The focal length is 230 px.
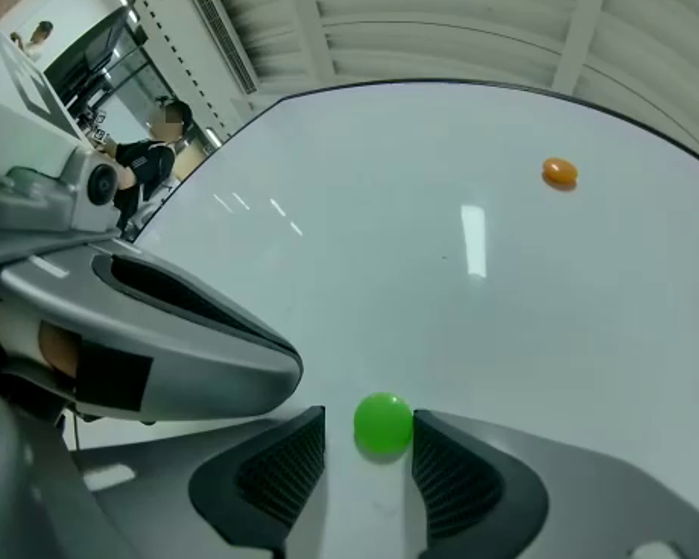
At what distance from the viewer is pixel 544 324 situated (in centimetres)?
9.2

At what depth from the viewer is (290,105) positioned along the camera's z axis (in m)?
0.491

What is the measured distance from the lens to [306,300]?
0.502ft

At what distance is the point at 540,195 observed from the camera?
0.132 metres

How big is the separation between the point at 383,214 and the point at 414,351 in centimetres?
10.3

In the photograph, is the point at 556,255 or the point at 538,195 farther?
the point at 538,195

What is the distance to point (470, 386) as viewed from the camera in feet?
0.341

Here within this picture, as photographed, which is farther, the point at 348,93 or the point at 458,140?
the point at 348,93

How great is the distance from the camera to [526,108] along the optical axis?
198 millimetres

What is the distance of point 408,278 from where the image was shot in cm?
13.5

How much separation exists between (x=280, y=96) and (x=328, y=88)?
256.7 centimetres

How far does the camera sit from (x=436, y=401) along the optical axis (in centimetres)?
10.8

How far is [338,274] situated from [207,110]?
5.440 m

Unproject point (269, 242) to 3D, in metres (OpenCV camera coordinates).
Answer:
(-0.071, -0.034, 0.202)

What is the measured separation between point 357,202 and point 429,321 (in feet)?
0.387

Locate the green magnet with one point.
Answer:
(383, 424)

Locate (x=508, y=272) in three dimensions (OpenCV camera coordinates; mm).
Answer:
(90, -5, 114)
